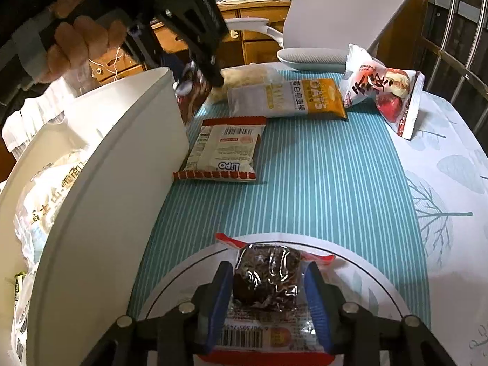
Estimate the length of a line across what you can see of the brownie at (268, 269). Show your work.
Actual size ≈ 3.9 cm
Endpoints: (262, 309), (272, 244)
Apparent size = √((272 - 262)² + (309 - 244)²) = 66 px
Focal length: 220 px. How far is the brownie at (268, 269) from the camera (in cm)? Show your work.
Distance from the camera = focal length · actual size / apparent size = 220 · 3.9 / 66 = 13.0 cm
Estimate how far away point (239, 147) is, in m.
0.181
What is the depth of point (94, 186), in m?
0.089
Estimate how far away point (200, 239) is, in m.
0.157
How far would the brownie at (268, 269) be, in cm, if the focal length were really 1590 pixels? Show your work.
Distance from the camera = focal length · actual size / apparent size = 1590 · 3.9 / 66 = 94.0 cm
